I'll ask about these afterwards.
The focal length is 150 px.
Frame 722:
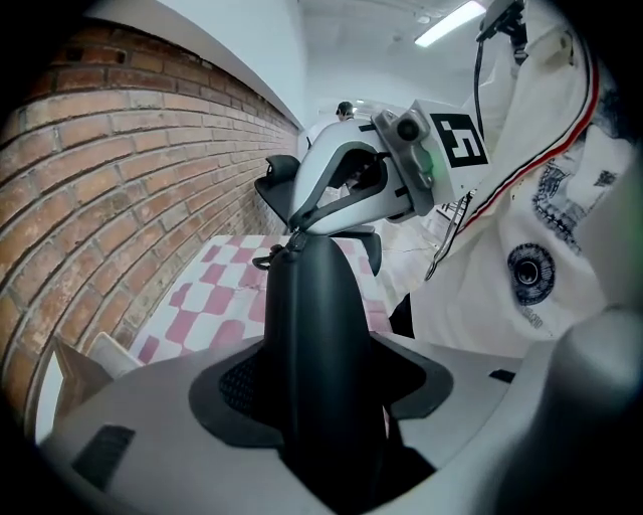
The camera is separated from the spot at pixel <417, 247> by 82.3 inches.
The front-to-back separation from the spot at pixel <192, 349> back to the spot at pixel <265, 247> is 10.6 inches.
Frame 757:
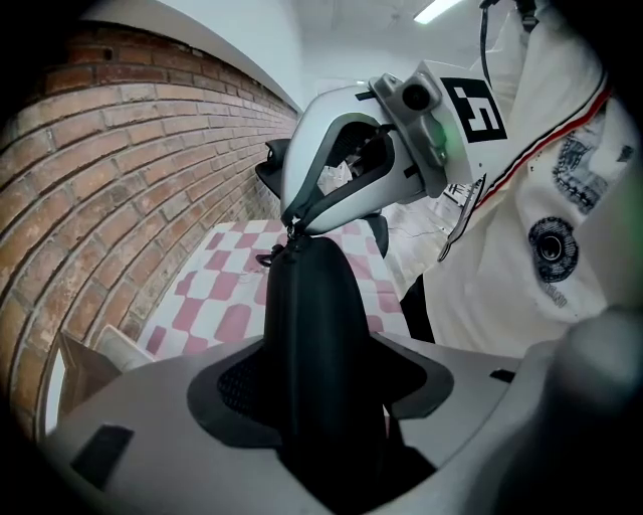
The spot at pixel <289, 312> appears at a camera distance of 3.1 inches.
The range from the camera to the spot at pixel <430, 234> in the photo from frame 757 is 76.4 inches.
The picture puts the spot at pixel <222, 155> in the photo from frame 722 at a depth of 20.9 inches.
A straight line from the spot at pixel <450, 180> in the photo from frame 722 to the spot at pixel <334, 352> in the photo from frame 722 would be 6.0 inches long.
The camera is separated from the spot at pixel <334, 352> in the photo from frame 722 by 2.6 inches.
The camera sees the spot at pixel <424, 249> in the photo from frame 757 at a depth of 67.1 inches.
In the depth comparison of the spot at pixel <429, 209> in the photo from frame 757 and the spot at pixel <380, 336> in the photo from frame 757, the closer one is the spot at pixel <380, 336> in the photo from frame 757.
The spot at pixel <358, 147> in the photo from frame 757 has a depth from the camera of 4.2 inches.
